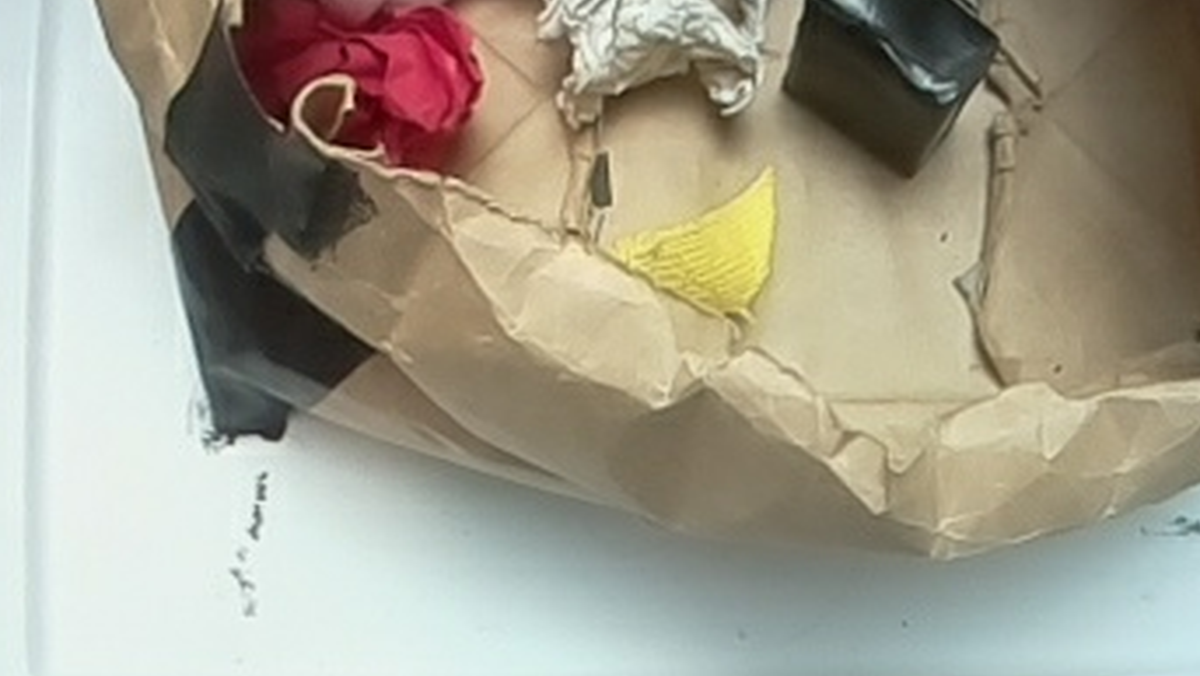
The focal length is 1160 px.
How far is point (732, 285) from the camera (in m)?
0.274
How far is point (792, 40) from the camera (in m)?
0.296
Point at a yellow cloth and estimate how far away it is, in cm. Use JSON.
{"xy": [708, 243], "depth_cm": 27.1}
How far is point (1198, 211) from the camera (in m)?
0.290
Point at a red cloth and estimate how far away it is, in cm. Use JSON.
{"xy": [379, 75], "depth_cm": 25.8}
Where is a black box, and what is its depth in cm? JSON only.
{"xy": [893, 50], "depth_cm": 25.4}
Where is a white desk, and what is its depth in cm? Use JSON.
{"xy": [551, 621], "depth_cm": 27.9}
